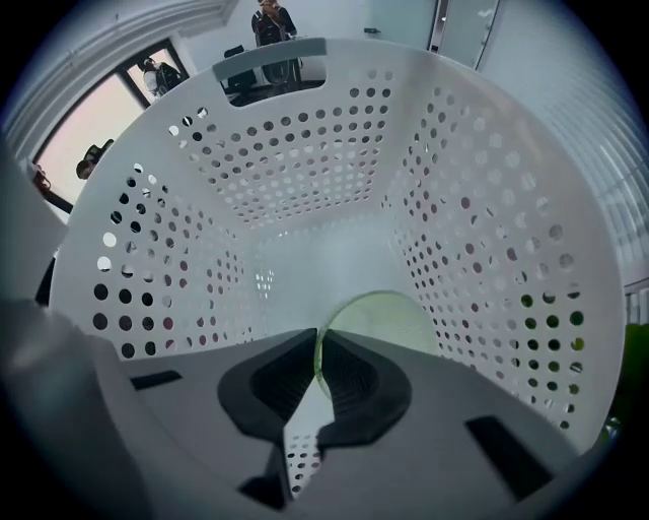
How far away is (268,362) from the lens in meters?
0.068

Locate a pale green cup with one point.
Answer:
(385, 316)

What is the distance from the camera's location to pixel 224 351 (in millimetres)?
70
